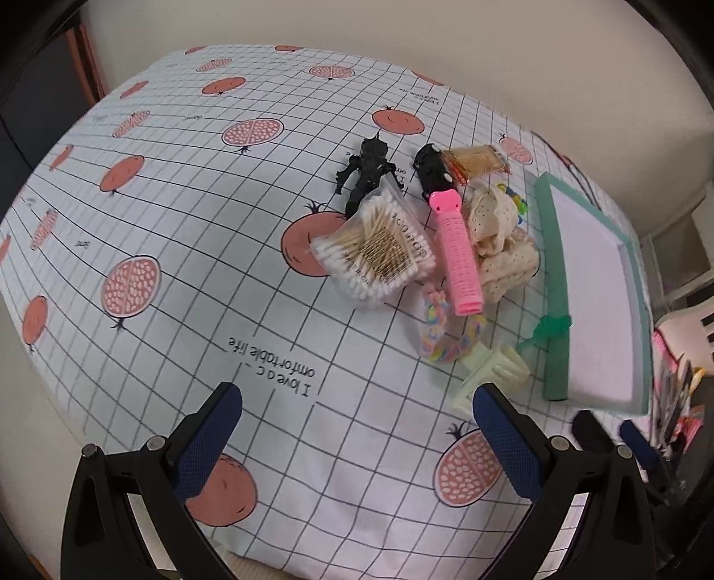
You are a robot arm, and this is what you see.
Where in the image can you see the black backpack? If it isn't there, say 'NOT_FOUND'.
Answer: NOT_FOUND
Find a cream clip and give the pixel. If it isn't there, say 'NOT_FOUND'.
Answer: (493, 372)
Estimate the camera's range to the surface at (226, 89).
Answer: approximately 28.7 centimeters
